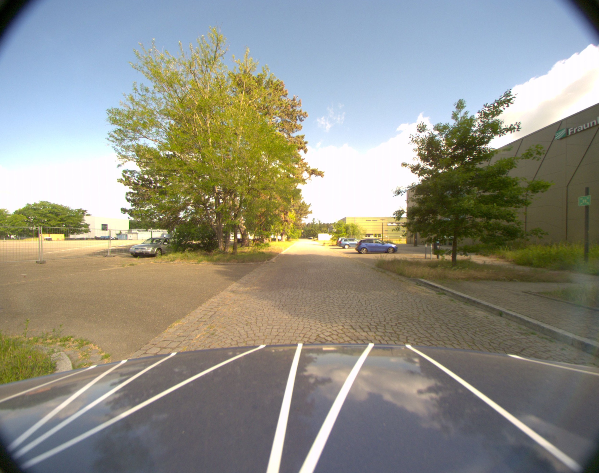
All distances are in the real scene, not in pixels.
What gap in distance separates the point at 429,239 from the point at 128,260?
59.7ft

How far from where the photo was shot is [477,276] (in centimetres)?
762

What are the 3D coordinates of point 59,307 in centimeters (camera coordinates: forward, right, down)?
(496, -568, 161)

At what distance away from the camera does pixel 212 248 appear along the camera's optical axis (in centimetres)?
1575

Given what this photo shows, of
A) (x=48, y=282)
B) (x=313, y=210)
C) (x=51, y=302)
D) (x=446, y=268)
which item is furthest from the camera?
(x=313, y=210)

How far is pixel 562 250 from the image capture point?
37.5ft

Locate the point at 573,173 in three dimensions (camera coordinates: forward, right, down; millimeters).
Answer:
(14733, 19077, -4567)

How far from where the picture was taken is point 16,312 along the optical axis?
4.64 meters

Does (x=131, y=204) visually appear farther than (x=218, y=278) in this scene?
Yes

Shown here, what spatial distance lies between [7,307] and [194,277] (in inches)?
177

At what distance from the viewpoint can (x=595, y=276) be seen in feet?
26.8

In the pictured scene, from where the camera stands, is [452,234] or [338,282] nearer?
[338,282]

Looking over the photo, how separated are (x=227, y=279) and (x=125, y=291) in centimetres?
317

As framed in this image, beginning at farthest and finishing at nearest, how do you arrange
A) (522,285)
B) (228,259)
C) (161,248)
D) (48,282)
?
(161,248), (228,259), (48,282), (522,285)

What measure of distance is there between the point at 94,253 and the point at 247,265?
16958 millimetres

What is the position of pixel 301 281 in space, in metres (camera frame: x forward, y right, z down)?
(7.83, 0.02, 1.59)

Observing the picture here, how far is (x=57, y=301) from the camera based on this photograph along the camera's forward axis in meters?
5.42

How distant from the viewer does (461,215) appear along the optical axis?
7.78 meters

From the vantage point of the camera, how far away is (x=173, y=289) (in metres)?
6.61

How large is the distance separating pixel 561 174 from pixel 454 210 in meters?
15.9

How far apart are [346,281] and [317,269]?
2.89 metres

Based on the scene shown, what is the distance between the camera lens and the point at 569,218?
49.2 ft

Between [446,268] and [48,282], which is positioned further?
[446,268]
